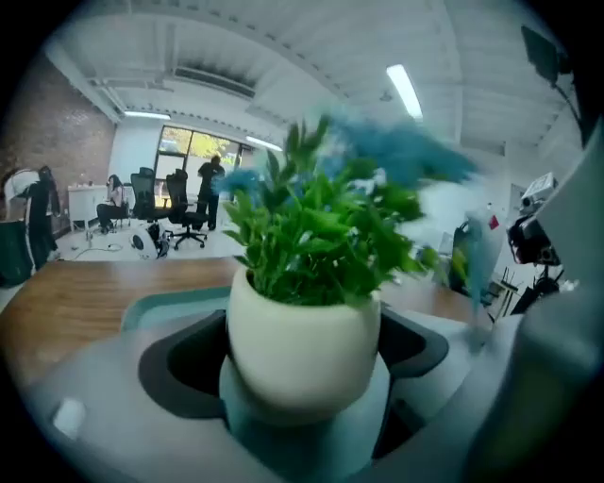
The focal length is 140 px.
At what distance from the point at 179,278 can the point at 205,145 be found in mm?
5393

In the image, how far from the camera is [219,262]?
10.43 inches

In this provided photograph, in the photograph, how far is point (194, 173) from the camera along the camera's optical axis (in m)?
3.630

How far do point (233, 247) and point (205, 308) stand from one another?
88.86 inches

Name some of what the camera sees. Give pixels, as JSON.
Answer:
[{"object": "cream pot", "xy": [303, 335]}, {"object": "tray", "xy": [166, 307]}]

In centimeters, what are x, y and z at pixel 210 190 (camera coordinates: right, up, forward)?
(-178.4, 100.5, 243.1)

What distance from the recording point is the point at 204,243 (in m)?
2.034

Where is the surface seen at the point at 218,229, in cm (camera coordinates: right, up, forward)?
(-184.5, 25.5, 288.4)

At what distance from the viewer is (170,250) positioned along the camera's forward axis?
1523mm

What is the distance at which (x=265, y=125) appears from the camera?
3349mm

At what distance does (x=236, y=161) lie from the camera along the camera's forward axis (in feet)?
14.190

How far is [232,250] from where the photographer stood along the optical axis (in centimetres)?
206.2

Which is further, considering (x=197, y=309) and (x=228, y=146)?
(x=228, y=146)

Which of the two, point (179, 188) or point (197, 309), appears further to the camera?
point (179, 188)

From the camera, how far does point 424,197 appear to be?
6.734 feet

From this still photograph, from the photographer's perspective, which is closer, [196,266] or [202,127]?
[196,266]

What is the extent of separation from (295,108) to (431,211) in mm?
3387

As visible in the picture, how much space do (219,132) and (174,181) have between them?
3218 millimetres
